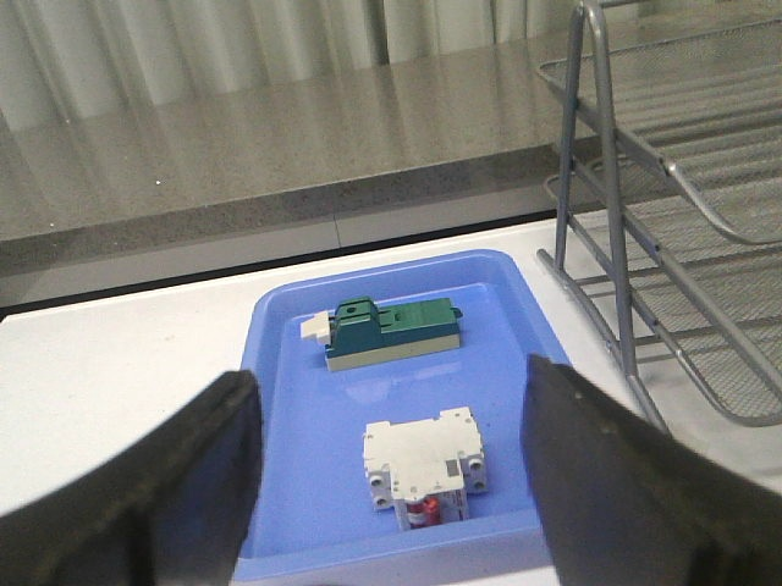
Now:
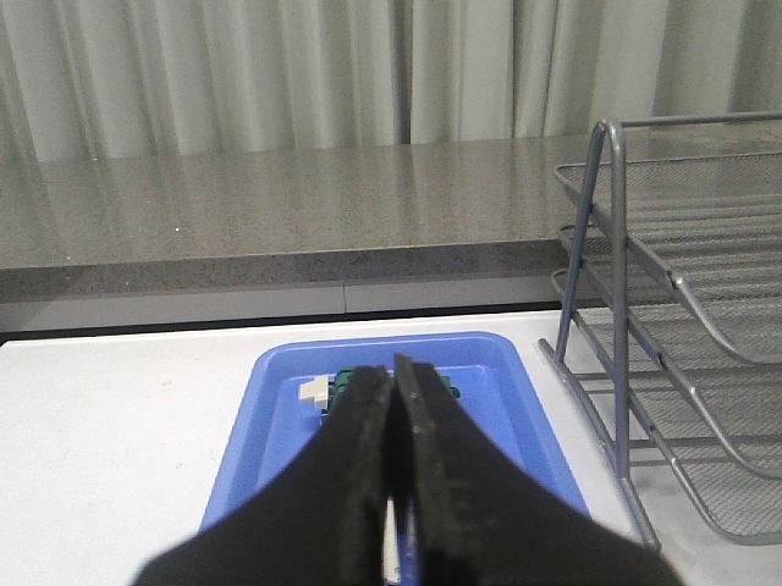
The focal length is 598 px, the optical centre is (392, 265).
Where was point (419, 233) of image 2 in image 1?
[406, 156]
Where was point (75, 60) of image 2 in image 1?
[28, 19]
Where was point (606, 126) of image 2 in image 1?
[584, 9]
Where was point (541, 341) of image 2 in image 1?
[540, 251]
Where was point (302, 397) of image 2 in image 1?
[304, 335]
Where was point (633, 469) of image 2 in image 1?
[640, 366]
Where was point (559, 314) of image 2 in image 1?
[555, 221]
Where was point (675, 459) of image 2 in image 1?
[680, 351]
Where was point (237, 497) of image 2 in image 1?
hidden
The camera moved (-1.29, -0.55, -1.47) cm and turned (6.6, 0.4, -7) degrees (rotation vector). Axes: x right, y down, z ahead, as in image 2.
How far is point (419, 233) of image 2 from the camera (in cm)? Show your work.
Match in image 1: (406, 156)
Lens distortion: small
Without the rotation = (406, 156) rotated by (-6.6, -0.4, 7) degrees = (410, 228)
Disparity in x = 410 - 419 = -9 px, too small to triangulate
Depth ~ 75.0 cm
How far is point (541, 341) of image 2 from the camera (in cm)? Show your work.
Match in image 1: (540, 251)
Lens distortion: small
Without the rotation = (540, 251) rotated by (-6.6, -0.4, 7) degrees = (533, 338)
Disparity in x = 533 - 541 = -8 px, too small to triangulate
Depth ~ 65.9 cm
